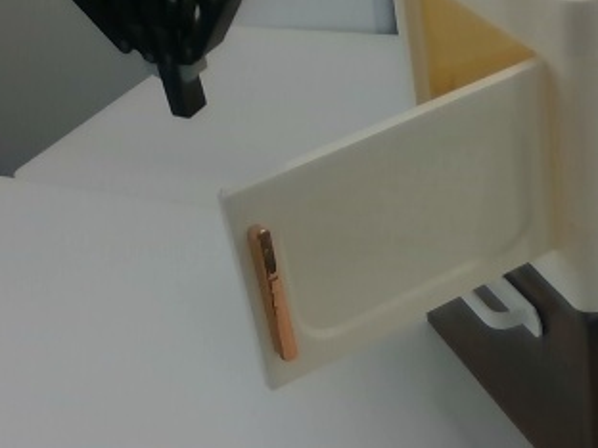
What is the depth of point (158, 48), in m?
0.71
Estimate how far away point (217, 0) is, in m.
0.67
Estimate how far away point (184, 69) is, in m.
0.72
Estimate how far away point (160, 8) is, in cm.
68.4
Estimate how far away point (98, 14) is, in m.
0.72
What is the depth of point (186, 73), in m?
0.72
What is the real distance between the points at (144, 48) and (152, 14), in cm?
3.3
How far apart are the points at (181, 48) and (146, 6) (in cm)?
3.3
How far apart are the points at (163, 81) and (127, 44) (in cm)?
3.1
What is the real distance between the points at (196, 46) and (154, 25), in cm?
2.8
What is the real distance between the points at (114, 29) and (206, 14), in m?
0.08
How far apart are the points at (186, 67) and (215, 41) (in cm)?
2.5
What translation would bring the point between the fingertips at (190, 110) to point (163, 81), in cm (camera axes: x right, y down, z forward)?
-1.4, -1.5, -1.9
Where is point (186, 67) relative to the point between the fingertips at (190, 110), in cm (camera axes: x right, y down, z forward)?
0.2, -2.1, -3.1
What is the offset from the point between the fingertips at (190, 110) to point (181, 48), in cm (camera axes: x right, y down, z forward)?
0.0, -3.1, -4.0
